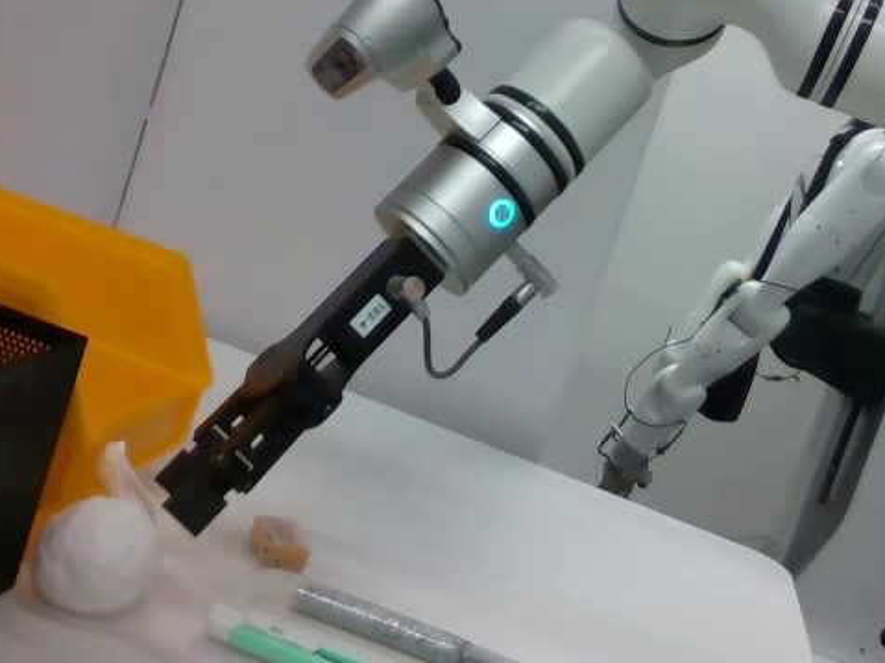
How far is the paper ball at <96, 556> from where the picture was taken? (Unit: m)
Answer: Approx. 0.464 m.
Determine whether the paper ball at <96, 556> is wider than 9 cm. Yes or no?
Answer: No.
